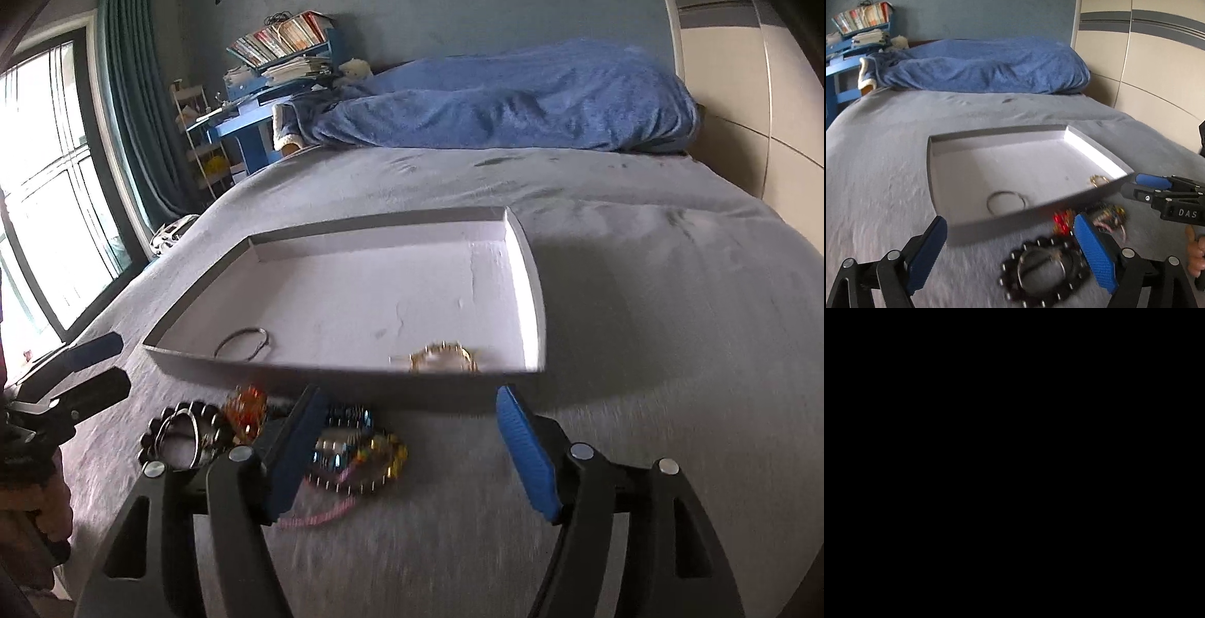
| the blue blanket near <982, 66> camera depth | 0.91 m |
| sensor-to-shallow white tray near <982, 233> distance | 0.15 m |
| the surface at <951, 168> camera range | 0.26 m |
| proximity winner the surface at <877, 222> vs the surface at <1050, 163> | the surface at <877, 222> |
